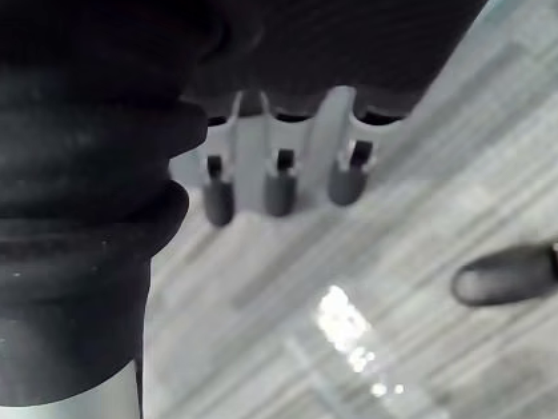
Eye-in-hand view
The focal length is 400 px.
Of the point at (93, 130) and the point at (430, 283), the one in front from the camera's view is the point at (93, 130).
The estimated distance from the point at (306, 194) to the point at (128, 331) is 59 cm.
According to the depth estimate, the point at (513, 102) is 56 cm from the camera.
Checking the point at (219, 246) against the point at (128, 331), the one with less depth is the point at (128, 331).
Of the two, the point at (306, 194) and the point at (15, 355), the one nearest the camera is the point at (15, 355).
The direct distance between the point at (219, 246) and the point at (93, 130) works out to 65 cm.
